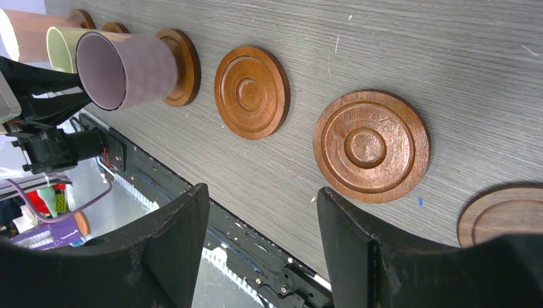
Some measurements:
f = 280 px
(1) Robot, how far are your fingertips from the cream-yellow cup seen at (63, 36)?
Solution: approx 423 millimetres
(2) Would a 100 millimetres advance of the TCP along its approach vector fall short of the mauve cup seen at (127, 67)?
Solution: Yes.
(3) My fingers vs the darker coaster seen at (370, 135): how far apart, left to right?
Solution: 99 millimetres to the right.
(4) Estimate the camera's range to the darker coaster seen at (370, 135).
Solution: I'd say 259 millimetres.
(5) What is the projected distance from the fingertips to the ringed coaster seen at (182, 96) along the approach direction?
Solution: Still 243 millimetres.
